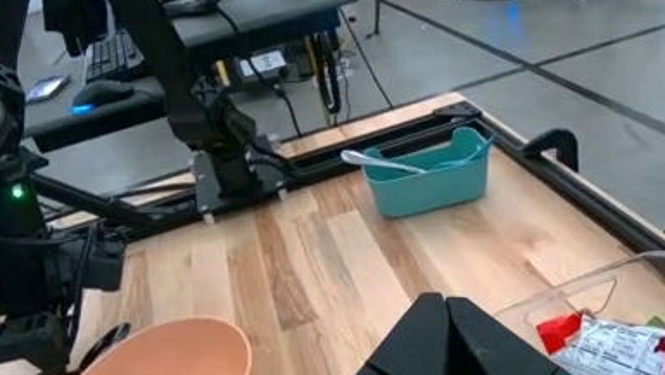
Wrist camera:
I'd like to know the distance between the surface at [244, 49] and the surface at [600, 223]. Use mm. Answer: 902 millimetres
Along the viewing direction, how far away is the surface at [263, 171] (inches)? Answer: 32.7 inches
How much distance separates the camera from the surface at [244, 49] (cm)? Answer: 127.0 centimetres
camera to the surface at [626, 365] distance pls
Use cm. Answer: 30.2 centimetres
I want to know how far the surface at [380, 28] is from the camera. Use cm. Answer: 486.3 centimetres
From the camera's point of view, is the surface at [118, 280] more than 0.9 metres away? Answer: no
